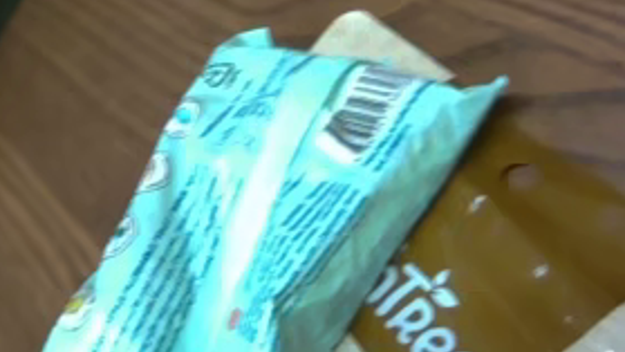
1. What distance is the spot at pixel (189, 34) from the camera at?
Maybe 26.4 centimetres.
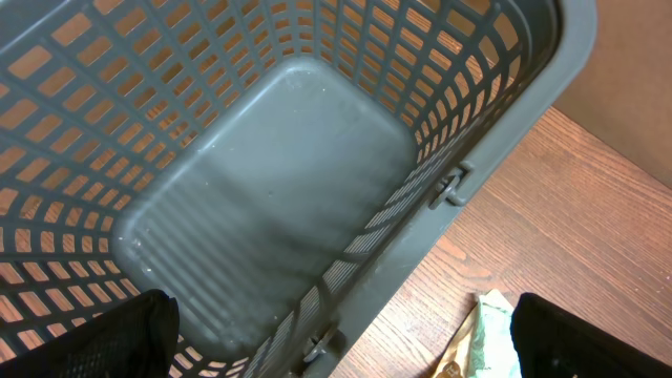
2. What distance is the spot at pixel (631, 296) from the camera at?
Maybe 42.6 centimetres.
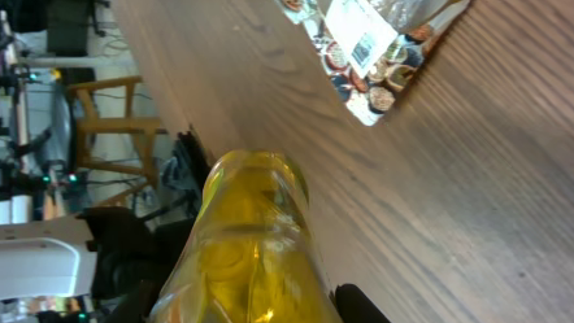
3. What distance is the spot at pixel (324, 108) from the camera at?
Maybe 35.5 centimetres.
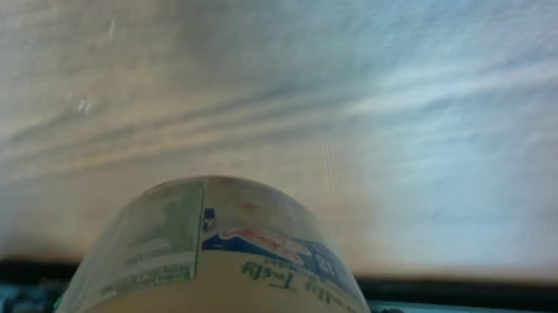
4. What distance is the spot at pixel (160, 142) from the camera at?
Maybe 21.3 centimetres.
